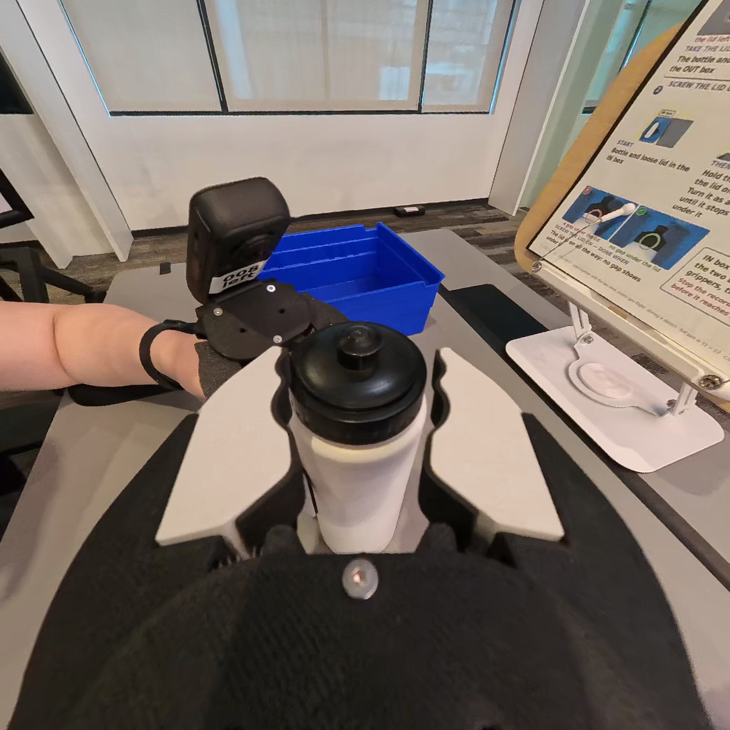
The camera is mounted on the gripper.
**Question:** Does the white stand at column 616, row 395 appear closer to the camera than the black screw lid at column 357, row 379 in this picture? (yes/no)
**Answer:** No

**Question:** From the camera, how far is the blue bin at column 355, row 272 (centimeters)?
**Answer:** Approx. 58.5cm

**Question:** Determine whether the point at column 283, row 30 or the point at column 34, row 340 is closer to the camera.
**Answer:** The point at column 34, row 340

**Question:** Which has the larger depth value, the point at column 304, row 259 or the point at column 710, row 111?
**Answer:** The point at column 304, row 259

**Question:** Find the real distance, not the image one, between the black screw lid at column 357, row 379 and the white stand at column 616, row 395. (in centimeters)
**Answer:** Approx. 41.8cm

